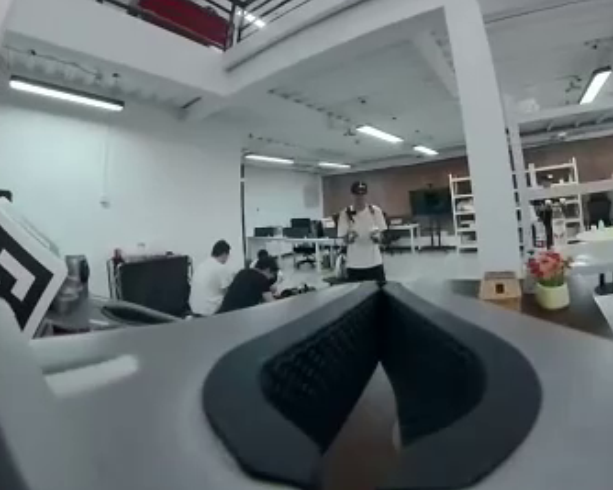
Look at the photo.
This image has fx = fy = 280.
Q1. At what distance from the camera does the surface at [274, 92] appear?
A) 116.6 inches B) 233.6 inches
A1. A

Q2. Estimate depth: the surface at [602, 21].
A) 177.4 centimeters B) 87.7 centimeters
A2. B

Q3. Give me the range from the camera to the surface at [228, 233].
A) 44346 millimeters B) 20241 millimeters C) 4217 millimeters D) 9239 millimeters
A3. C

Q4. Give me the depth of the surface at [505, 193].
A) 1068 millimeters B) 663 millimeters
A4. A

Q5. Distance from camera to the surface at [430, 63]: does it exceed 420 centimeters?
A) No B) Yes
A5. A

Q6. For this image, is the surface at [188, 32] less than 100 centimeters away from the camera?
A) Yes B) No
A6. B

